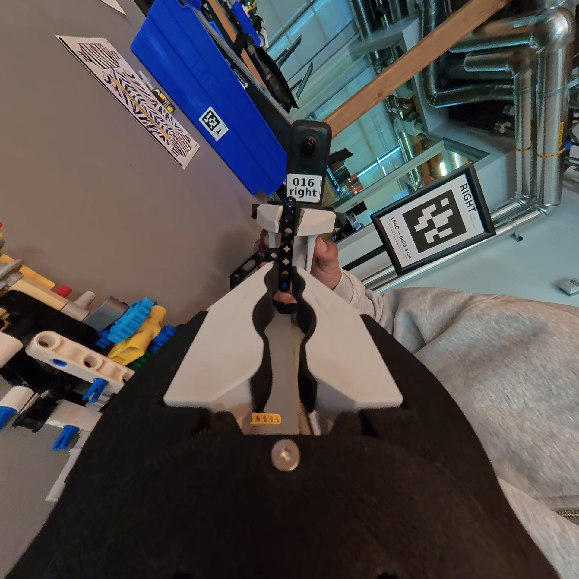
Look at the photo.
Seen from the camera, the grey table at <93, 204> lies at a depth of 7.0 inches.
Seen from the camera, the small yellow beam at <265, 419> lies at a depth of 7.4 inches.
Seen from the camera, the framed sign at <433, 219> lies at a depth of 31.1 inches.
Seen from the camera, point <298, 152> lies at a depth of 10.2 inches.
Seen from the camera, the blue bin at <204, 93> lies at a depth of 15.0 inches.
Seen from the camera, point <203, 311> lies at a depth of 3.7 inches.
